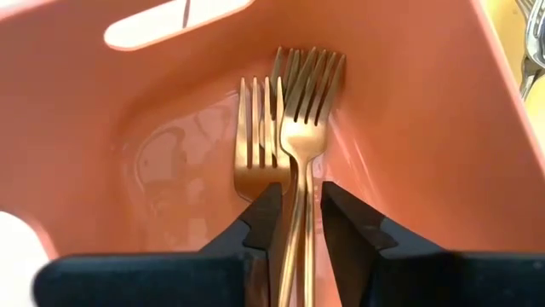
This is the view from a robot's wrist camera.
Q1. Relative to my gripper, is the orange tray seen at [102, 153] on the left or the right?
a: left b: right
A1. a

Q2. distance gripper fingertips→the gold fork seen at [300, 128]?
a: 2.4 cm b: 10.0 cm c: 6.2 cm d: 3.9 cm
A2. d

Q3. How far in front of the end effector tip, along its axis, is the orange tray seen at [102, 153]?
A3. 1.2 cm

